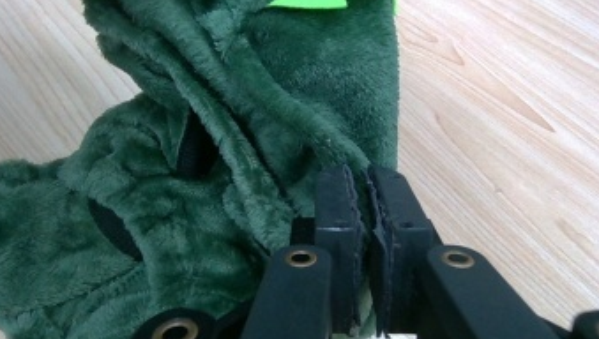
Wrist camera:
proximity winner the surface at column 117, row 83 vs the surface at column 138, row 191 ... the surface at column 138, row 191
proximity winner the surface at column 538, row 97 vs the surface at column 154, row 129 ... the surface at column 154, row 129
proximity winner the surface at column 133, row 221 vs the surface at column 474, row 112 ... the surface at column 133, row 221
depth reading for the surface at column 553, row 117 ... 9.2 inches
